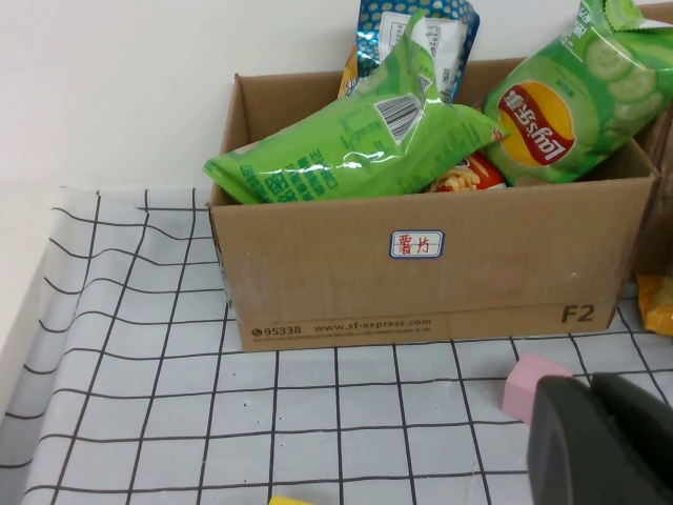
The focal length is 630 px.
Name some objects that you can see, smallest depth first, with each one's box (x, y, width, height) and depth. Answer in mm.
1. green chip bag: [204, 13, 300, 191]; 437 mm
2. pink block: [502, 354, 70, 71]; 449 mm
3. green chip bag: [484, 0, 189, 184]; 451 mm
4. cardboard box: [210, 60, 445, 290]; 469 mm
5. red snack bag: [428, 153, 79, 40]; 487 mm
6. blue snack bag: [339, 0, 141, 103]; 522 mm
7. orange snack bag: [338, 45, 21, 53]; 542 mm

